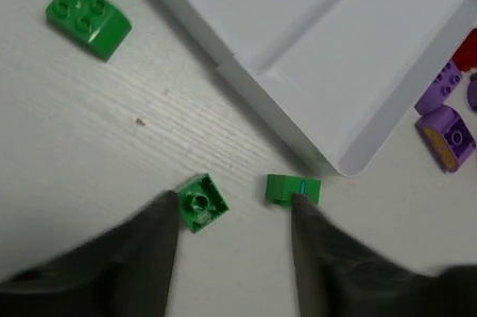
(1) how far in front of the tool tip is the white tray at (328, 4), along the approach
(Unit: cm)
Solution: It's 24.9 cm.
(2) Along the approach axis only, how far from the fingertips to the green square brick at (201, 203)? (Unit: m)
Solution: Close to 0.083 m.
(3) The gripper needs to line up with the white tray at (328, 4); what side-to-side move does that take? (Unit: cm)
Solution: Maybe 7.3 cm right.
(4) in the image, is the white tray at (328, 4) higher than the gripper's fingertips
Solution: Yes.
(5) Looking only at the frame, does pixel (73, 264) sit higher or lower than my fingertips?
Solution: Pixel (73, 264) is lower in the frame.
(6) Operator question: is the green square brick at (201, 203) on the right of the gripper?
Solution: No.
